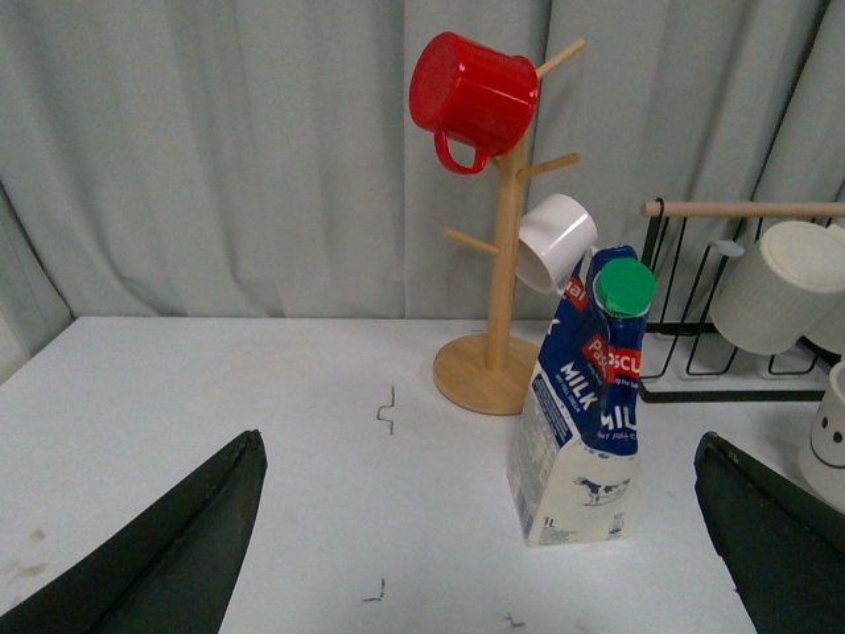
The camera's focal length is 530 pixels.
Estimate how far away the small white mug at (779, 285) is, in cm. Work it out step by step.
Actual size ≈ 7.8 cm
Edges: (745, 252), (815, 321)
Apparent size = √((815 - 745)² + (321 - 252)²) = 98 px
Depth = focal length · actual size / apparent size = 530 · 7.8 / 98 = 42.2 cm
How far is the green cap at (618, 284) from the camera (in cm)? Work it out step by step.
Actual size ≈ 2.8 cm
Edges: (600, 275), (649, 300)
Apparent size = √((649 - 600)² + (300 - 275)²) = 55 px
Depth = focal length · actual size / apparent size = 530 · 2.8 / 55 = 27.0 cm
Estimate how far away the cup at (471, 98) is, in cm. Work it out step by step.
Actual size ≈ 8.4 cm
Edges: (447, 168), (489, 48)
Apparent size = √((489 - 447)² + (168 - 48)²) = 127 px
Depth = focal length · actual size / apparent size = 530 · 8.4 / 127 = 35.1 cm
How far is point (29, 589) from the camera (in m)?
0.344
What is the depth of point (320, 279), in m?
0.596
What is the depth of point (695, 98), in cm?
48.2
